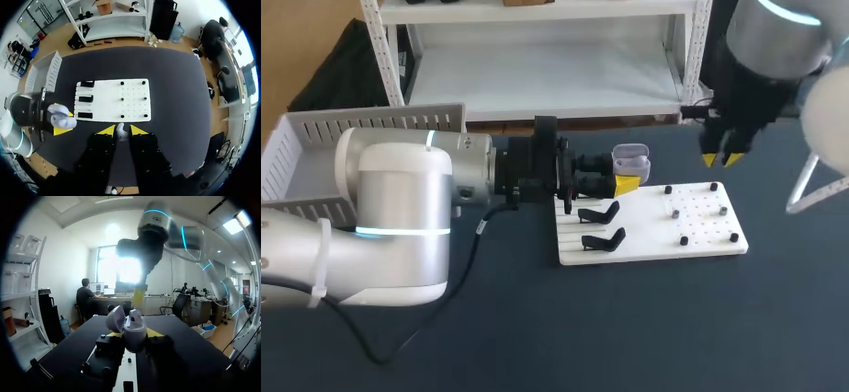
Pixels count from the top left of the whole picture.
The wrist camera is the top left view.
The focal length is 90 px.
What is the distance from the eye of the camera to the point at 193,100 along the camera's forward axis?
0.30 metres

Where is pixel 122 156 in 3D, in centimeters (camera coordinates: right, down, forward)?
(-1.1, 23.2, 26.4)

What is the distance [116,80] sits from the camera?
32.7 centimetres

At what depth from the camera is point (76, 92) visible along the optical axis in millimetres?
322

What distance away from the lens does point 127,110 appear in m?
0.30

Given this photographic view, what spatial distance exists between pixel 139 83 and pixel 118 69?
0.337 ft

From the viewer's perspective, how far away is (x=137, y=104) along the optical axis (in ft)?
1.00

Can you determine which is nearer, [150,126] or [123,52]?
[150,126]

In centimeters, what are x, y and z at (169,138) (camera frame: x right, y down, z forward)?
(17.3, 16.7, 27.4)

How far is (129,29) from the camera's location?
3.994 feet

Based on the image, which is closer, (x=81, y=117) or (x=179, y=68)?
(x=81, y=117)

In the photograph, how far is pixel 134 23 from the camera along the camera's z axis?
1.27 m

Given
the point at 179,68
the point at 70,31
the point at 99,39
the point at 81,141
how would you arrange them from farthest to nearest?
1. the point at 70,31
2. the point at 99,39
3. the point at 179,68
4. the point at 81,141

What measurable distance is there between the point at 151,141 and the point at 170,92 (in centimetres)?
29.1

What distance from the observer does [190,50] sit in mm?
1275

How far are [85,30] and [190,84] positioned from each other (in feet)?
6.24

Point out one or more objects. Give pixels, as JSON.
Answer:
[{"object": "small white earbud", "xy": [121, 131]}]

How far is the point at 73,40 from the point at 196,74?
1.90m
